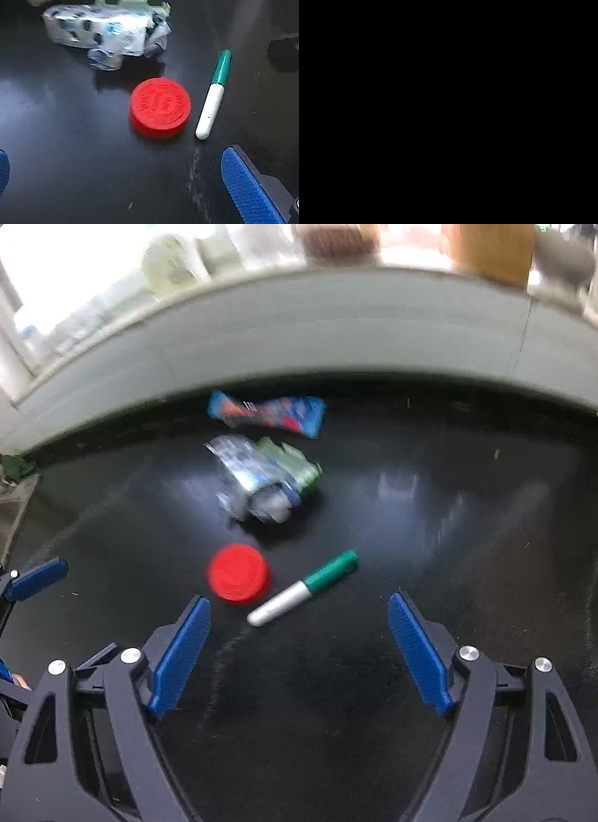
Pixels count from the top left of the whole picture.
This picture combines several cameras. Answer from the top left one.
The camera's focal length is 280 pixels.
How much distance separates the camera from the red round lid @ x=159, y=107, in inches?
8.6in
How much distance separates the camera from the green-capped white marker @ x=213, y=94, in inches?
9.0in
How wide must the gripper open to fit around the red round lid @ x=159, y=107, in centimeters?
5.0cm
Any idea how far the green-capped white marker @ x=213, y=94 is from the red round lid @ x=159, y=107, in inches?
2.0in
